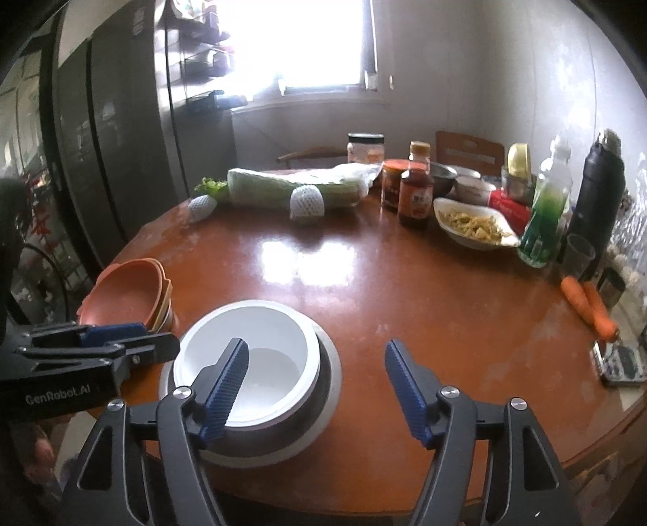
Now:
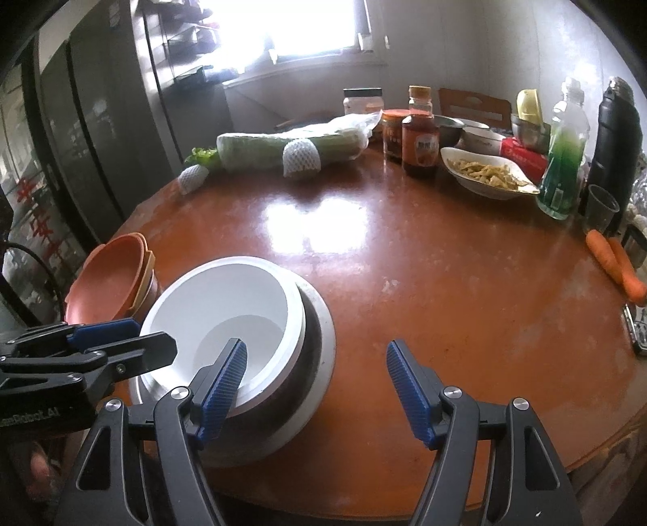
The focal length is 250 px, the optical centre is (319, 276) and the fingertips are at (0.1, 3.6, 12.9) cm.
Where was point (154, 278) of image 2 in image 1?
[171, 306]
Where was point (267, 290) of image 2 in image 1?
[287, 330]
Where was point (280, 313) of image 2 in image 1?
[299, 352]
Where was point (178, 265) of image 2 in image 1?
[191, 295]
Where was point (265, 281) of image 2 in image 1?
[285, 323]
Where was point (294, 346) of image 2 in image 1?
[311, 380]
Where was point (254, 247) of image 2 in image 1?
[264, 286]
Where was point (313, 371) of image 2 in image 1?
[323, 398]
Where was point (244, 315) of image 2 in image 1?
[264, 349]
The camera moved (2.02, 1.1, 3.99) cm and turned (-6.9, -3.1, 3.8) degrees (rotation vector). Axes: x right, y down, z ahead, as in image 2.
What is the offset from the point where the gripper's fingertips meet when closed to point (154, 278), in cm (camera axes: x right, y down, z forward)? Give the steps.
Match in image 1: (171, 306)
Lens distortion: too large to triangulate
Estimated depth ≈ 24.0 cm
Right of the camera ≈ -18.8 cm
Down from the camera ≈ 0.2 cm
From the fingertips = (right, down, depth) - fingertips = (-18.8, 0.2, 24.0) - (0.1, 3.6, 12.9) = (-18.9, -3.4, 11.1) cm
Between the fingers? no
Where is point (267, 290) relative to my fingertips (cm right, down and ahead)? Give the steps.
Match in image 1: (287, 330)
Lens distortion: small
With the camera's turn undone = (287, 330) rotated by (6.9, 3.1, -3.8) degrees = (304, 300)
Shift in x = 304 - 267 = 37 px
Pixels from centre = 304 - 319 = -15 px
Depth = (focal length · move right - pixels from centre · move ahead) / shift = (250 · 2.02 - (-15) · 3.99) / 37 = (505 - (-59.85)) / 37 = 564.85 / 37 = 15.3 cm
Right of the camera = (x - centre x) · depth / focal length = (267 - 319) · 15.3 / 250 = -3.2 cm
Down from the camera = (y - centre y) · depth / focal length = (290 - 276) · 15.3 / 250 = 0.9 cm
From the fingertips = (right, down, depth) - fingertips = (-3.2, 0.9, 15.3) - (0.1, 3.6, 12.9) = (-3.3, -2.7, 2.4) cm
Between the fingers? no
